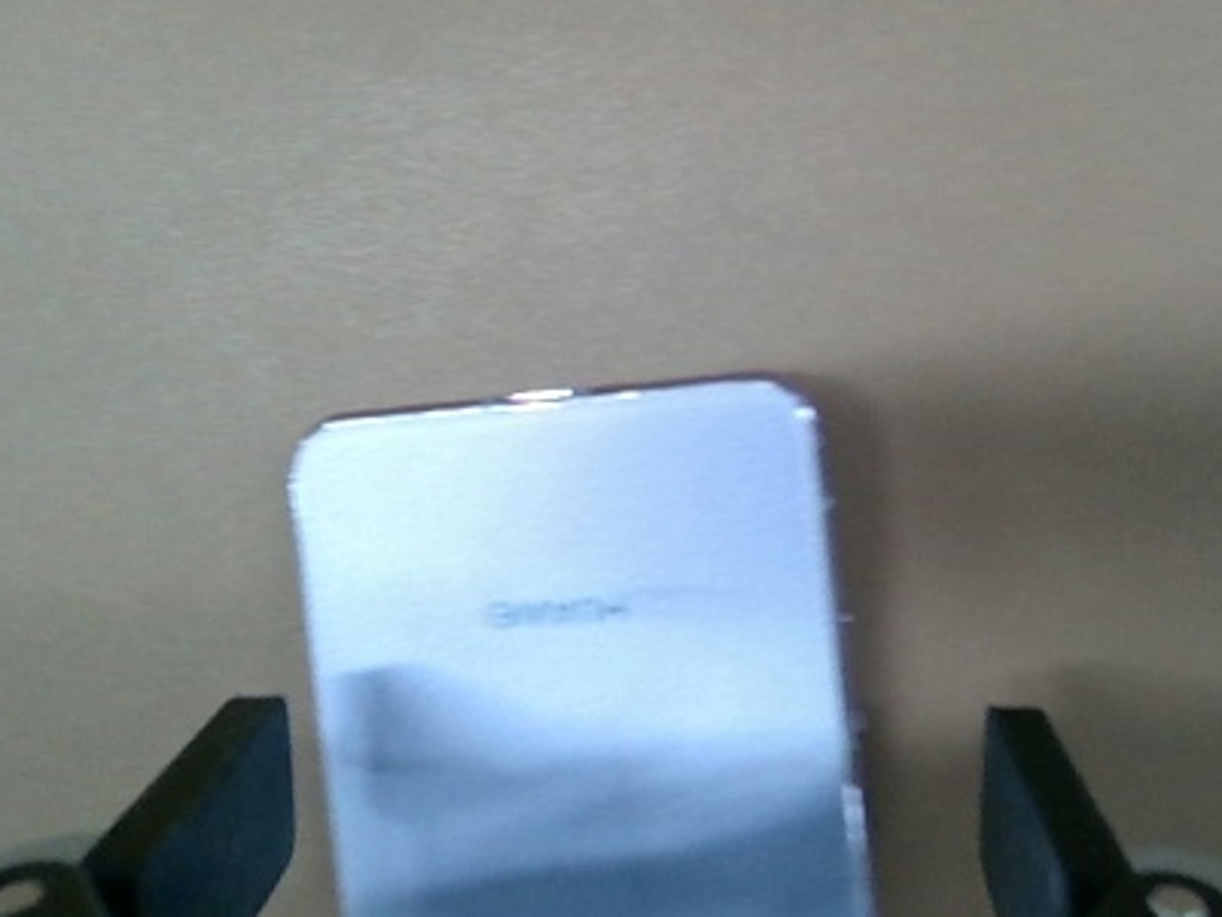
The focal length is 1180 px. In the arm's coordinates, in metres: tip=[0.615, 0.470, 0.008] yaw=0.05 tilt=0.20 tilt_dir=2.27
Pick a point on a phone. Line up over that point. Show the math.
Phone: pixel (574, 619)
Going straight down, the gripper lands at: (649, 735)
Offset right in the picture: about -0.009 m
Offset up in the picture: about 0.016 m
Picture right, in the arm's axes = (cos(yaw), sin(yaw)) = (cos(0.05), sin(0.05)) = (0.999, 0.050)
Picture up, in the arm's axes = (-sin(yaw), cos(yaw)) = (-0.050, 0.999)
Move = offset right * picture right + offset up * picture up = -0.009 * (0.999, 0.050) + 0.016 * (-0.050, 0.999) = (-0.010, 0.016) m
New position = tip + move = (0.615, 0.470) + (-0.010, 0.016) = (0.605, 0.486) m
Length of the move = sqrt((-0.010)^2 + 0.016^2) = 0.019 m
Lined up to begin with (within 0.02 m)? 0.019 < 0.02, so yes
